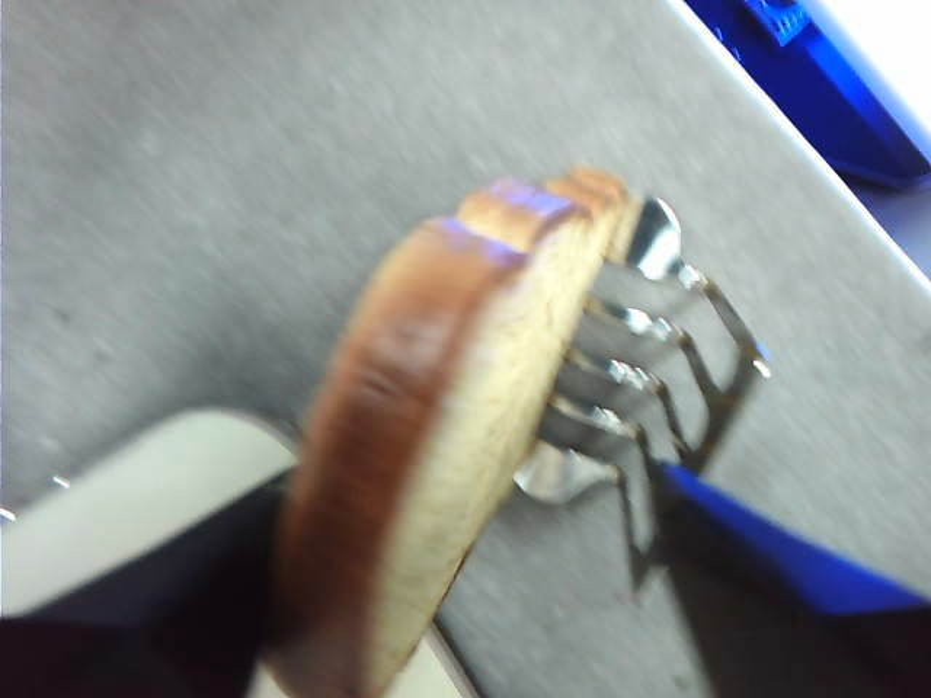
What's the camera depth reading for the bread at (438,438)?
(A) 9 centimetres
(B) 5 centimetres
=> A
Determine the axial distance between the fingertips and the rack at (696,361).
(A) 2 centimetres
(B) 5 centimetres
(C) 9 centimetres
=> C
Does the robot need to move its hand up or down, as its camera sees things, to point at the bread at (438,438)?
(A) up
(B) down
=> A
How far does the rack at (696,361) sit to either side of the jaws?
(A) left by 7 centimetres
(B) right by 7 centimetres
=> B
